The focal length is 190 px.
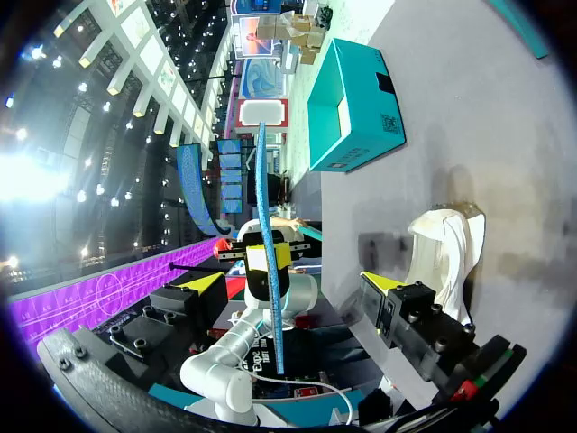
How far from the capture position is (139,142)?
4.569 m

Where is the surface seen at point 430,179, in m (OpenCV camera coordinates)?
(0.257, -0.053, 0.287)

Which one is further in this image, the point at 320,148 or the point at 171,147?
the point at 171,147

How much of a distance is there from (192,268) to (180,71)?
8.241 meters

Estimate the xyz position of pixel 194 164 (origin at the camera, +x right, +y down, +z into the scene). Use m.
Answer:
(-3.838, -1.679, 6.651)

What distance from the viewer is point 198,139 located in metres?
7.279

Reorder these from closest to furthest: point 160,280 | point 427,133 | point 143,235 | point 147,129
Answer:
1. point 427,133
2. point 147,129
3. point 143,235
4. point 160,280

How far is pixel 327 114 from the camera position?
0.705 meters

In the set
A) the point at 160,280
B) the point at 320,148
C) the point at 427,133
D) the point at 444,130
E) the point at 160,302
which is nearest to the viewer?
the point at 160,302

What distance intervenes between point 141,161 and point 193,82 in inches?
163.08

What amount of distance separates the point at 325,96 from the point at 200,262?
333.48 inches

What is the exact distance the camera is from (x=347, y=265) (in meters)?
0.688

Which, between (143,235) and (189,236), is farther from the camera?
(189,236)

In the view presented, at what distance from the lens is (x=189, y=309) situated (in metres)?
0.067

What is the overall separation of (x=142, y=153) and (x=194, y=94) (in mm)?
3598

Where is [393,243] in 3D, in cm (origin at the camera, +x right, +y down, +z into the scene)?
(24.2, 8.5, 41.0)

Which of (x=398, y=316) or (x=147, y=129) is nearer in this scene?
(x=398, y=316)

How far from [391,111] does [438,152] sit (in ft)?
0.488

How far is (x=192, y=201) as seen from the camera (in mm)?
7023

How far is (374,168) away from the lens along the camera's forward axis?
0.498m

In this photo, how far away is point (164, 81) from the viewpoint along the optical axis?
4680mm

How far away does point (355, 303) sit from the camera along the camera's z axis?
58.8 cm

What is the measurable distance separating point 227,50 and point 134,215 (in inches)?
318.12
